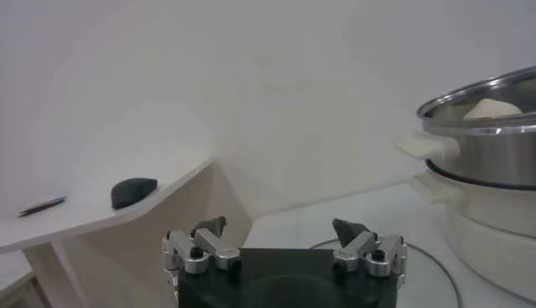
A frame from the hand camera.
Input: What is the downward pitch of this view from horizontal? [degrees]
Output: 12
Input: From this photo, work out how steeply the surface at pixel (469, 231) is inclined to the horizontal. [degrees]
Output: 88
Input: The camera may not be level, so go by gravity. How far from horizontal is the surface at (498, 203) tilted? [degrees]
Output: 84
